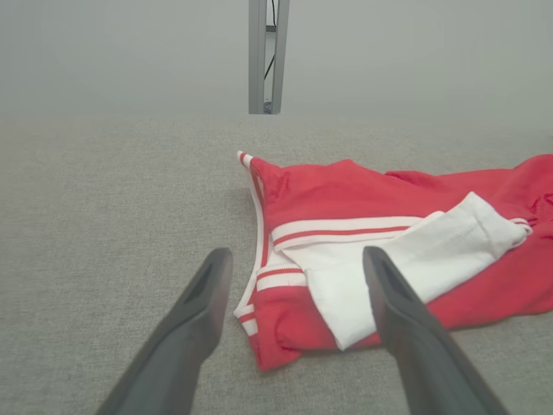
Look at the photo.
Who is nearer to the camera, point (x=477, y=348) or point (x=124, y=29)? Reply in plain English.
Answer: Should be point (x=477, y=348).
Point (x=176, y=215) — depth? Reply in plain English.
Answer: Looks like 24 centimetres.
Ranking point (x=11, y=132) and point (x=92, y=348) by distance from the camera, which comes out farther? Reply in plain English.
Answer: Point (x=11, y=132) sits farther back.
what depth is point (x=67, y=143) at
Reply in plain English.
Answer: It's 33 centimetres away.
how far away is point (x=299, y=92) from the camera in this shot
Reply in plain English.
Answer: Looks like 71 centimetres.
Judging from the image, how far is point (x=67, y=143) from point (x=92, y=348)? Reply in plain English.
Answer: It comes to 24 centimetres.
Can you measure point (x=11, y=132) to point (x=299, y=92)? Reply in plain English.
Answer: About 51 centimetres apart.
